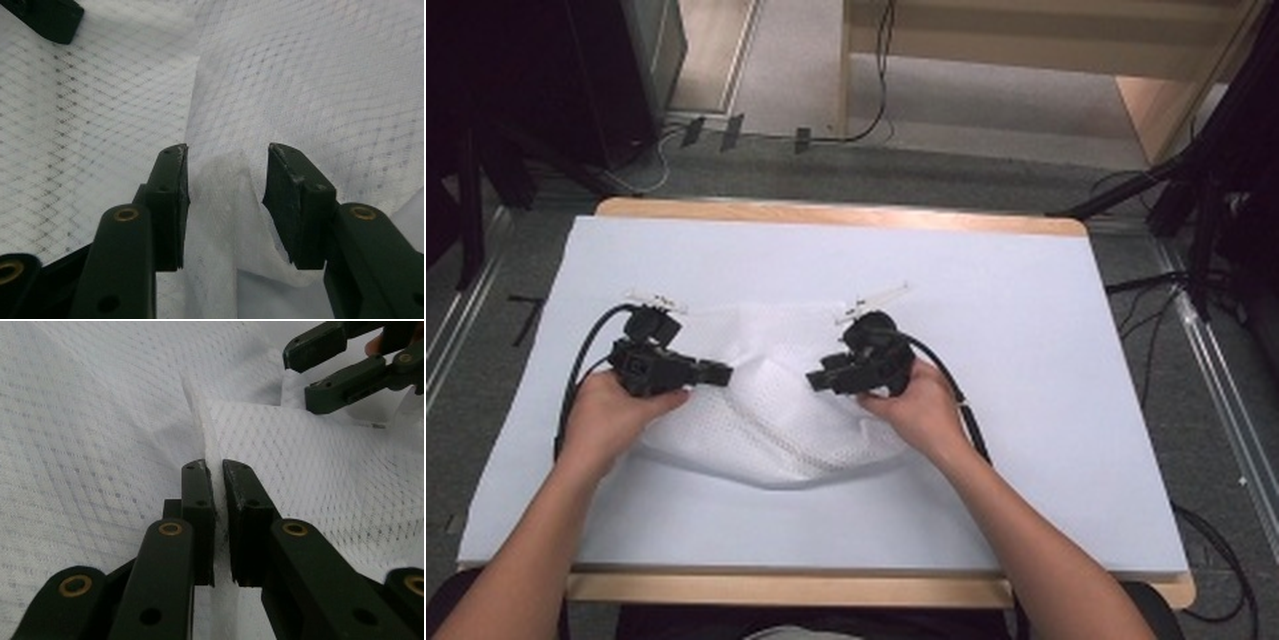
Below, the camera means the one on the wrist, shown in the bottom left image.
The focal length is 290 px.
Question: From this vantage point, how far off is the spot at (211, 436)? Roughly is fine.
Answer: about 12 cm

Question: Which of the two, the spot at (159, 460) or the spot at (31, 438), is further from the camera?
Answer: the spot at (159, 460)

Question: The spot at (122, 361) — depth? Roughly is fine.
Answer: about 16 cm

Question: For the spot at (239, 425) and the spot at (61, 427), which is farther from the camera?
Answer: the spot at (239, 425)

